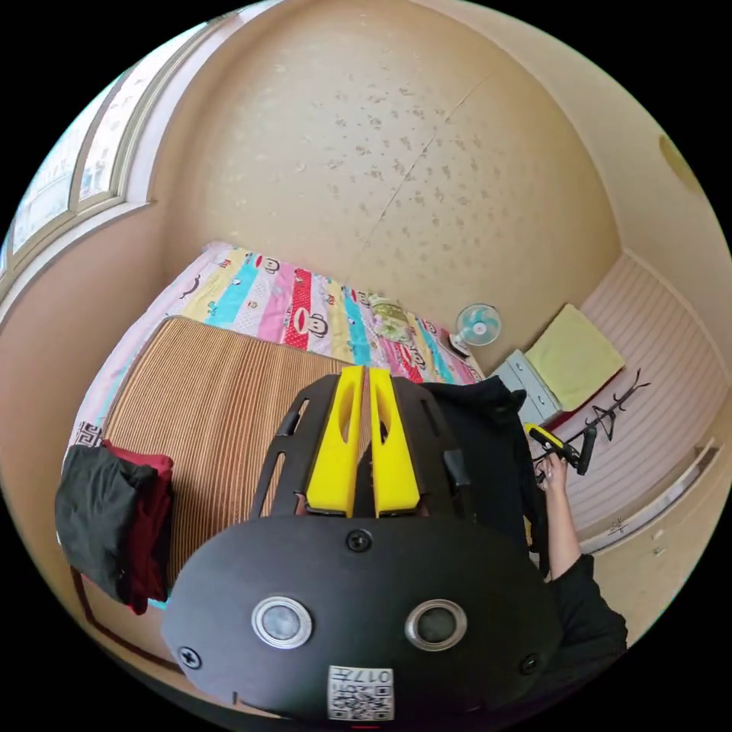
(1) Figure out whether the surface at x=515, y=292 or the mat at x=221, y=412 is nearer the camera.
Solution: When the mat at x=221, y=412 and the surface at x=515, y=292 are compared by distance to the camera, the closer is the mat at x=221, y=412.
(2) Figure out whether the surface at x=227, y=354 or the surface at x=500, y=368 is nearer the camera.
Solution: When the surface at x=500, y=368 and the surface at x=227, y=354 are compared by distance to the camera, the closer is the surface at x=227, y=354.
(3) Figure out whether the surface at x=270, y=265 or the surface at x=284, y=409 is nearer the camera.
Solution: When the surface at x=284, y=409 and the surface at x=270, y=265 are compared by distance to the camera, the closer is the surface at x=284, y=409.
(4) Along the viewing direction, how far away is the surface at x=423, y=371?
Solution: The camera is separated from the surface at x=423, y=371 by 1.3 m.
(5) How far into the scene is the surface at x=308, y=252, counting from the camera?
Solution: The depth of the surface at x=308, y=252 is 1.3 m.
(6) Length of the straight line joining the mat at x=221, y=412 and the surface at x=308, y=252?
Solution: Going straight from the mat at x=221, y=412 to the surface at x=308, y=252 covers 1.2 m.
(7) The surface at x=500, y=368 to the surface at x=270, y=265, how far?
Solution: The direct distance between the surface at x=500, y=368 and the surface at x=270, y=265 works out to 2.7 m.
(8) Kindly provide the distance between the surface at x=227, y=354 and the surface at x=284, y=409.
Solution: From the surface at x=227, y=354 to the surface at x=284, y=409 it is 0.3 m.
